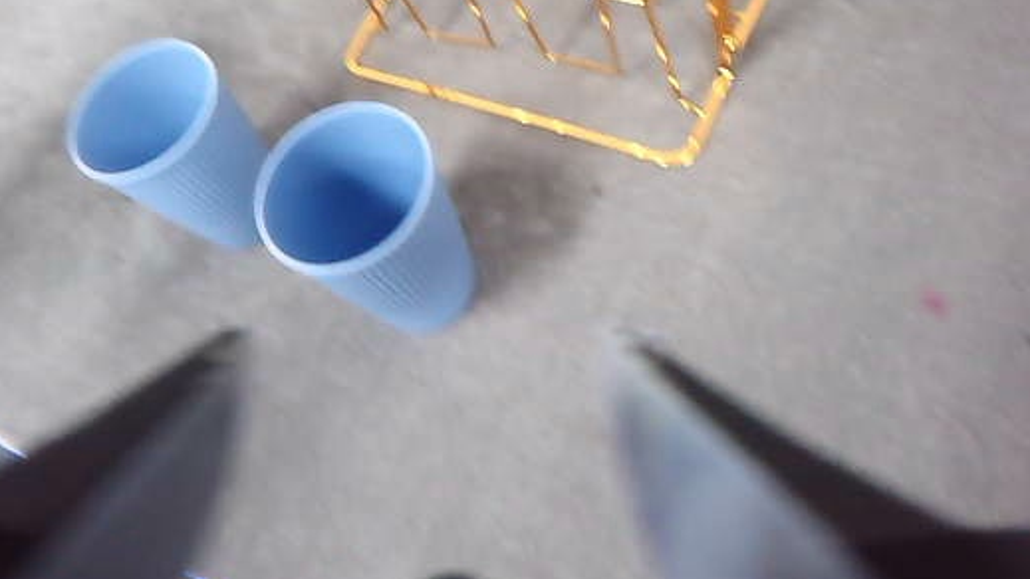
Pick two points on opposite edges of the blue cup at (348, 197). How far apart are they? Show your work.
Real span ≈ 11.4 cm
Edge pixels: (314, 115), (403, 329)
Span in the image = √((403 - 314)² + (329 - 115)²) = 232 px
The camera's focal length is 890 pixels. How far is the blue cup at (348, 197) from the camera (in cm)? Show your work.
Distance = focal length × real span / span in the image = 890 × 11.4 / 232 = 43.7 cm
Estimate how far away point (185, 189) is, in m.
0.446
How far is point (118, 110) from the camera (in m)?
0.480
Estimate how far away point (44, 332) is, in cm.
53.1
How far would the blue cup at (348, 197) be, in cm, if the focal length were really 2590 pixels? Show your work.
Distance = focal length × real span / span in the image = 2590 × 11.4 / 232 = 127.3 cm
